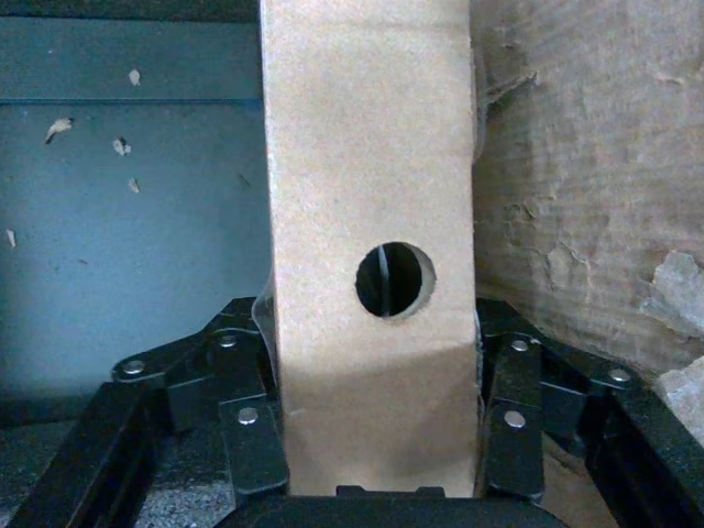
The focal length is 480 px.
lens-to-spot at pixel (249,187) distance ... 11.2 inches
range to the spot at pixel (382,106) ... 4.6 inches
Distance (the spot at pixel (312,80), the spot at pixel (382,106)) ... 0.7 inches
